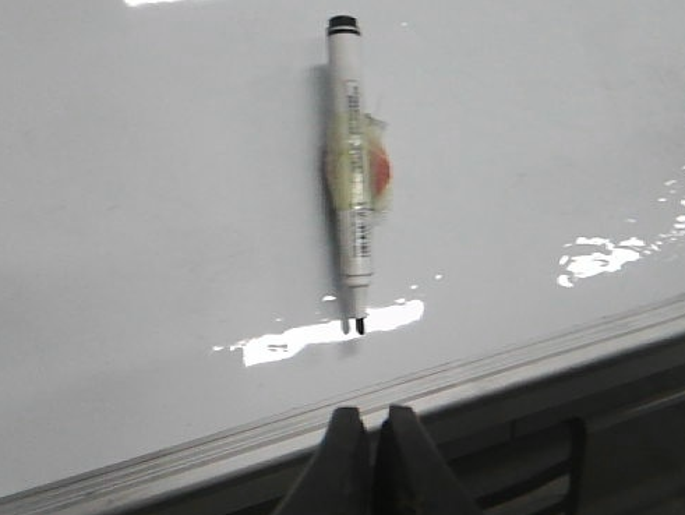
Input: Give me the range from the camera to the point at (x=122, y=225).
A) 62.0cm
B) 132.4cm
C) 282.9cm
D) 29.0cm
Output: D)
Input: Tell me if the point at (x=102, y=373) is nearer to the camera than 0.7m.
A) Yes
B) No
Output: A)
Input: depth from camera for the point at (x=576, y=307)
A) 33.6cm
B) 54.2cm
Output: A)
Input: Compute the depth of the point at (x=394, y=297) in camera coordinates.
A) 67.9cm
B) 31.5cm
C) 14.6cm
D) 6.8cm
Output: B)
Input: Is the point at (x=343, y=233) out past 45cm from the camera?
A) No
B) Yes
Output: A)
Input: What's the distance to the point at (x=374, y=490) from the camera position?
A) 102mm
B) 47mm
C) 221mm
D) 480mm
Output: A)
